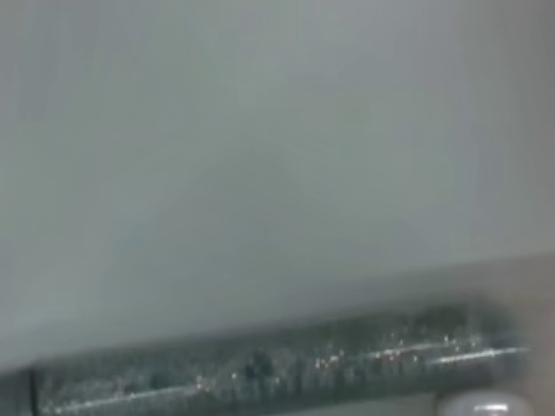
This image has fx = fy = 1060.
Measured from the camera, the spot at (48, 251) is 18.7 cm away.
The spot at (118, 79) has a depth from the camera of 19.0 cm.
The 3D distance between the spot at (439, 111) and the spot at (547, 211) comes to 2.6 cm.
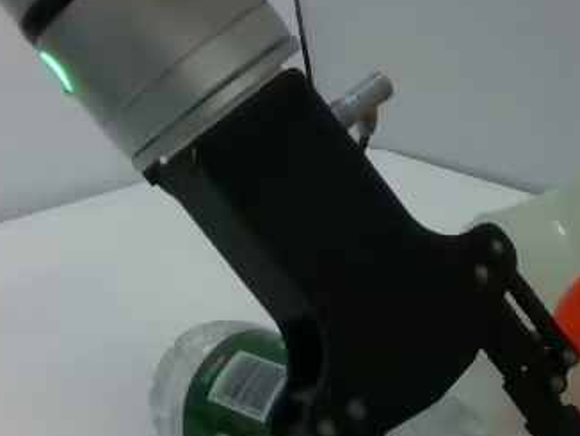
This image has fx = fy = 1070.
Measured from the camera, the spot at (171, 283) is 64.2 cm away.
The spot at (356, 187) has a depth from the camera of 25.4 cm.
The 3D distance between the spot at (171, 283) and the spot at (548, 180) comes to 24.2 cm.
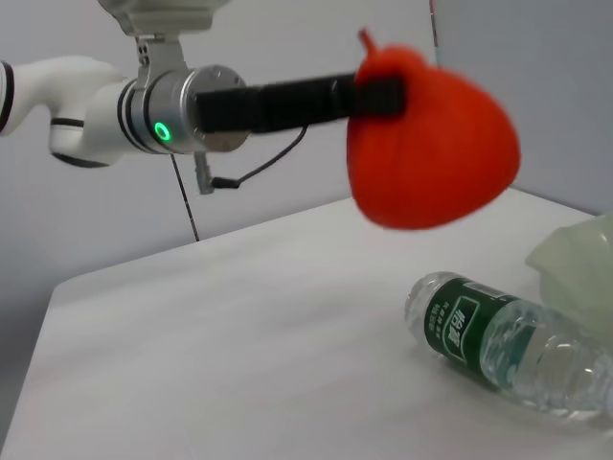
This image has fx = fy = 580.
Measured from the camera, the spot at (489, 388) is 40.1 cm away.
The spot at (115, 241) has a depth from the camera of 81.1 cm.
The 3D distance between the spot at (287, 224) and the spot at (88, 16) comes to 36.4 cm.
